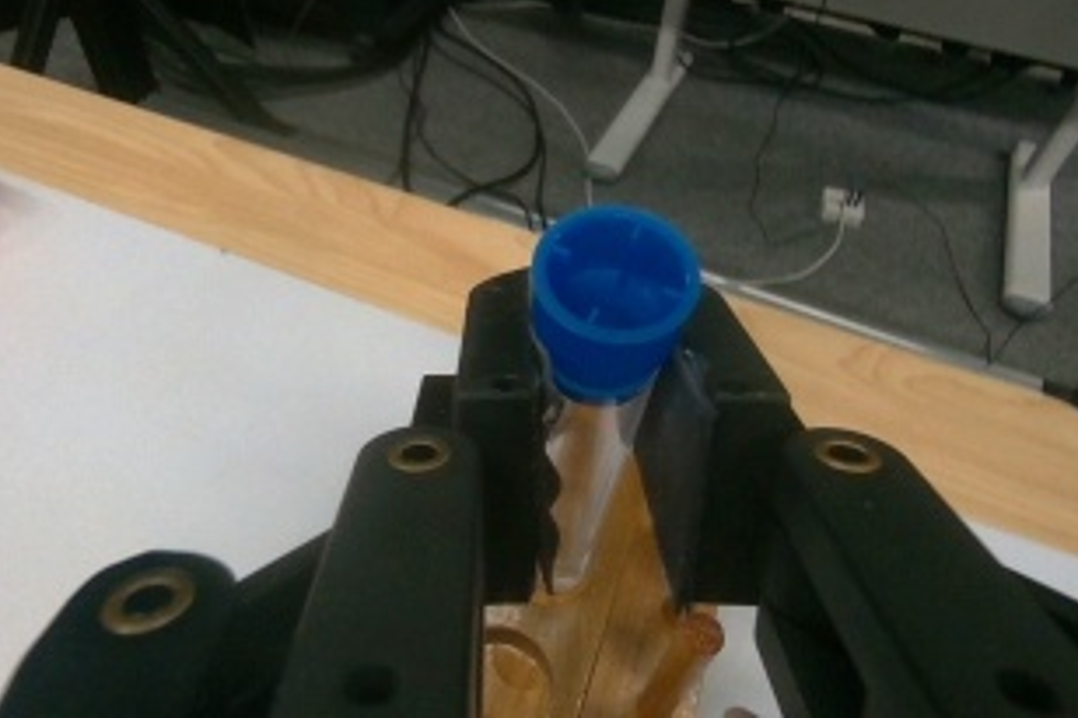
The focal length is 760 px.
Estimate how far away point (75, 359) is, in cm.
31.1
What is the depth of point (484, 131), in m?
1.548
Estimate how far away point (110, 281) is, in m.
0.341
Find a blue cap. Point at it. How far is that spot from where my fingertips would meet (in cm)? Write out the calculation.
Where the fingertips would meet: pixel (572, 341), depth ≈ 11.2 cm
Blue cap: pixel (614, 271), depth ≈ 9.0 cm
Forward = object depth − fingertip depth = 9.0 − 11.2 = -2.2 cm
Right of the fingertips ≈ 0.3 cm
Down from the fingertips ≈ -1.0 cm
Total distance = √(forward² + right² + down²) = √((-2.2)² + 0.3² + (-1.0)²) = 2.4 cm
